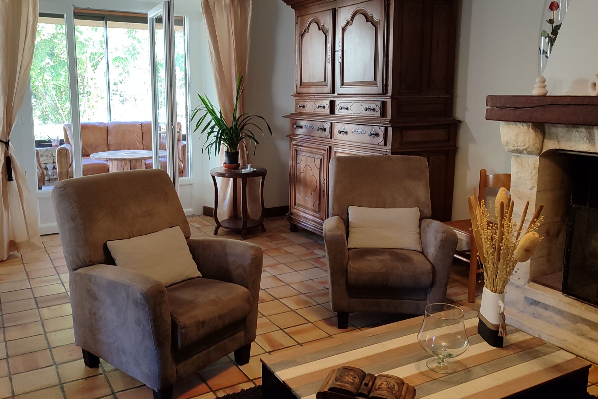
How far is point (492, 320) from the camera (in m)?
2.095
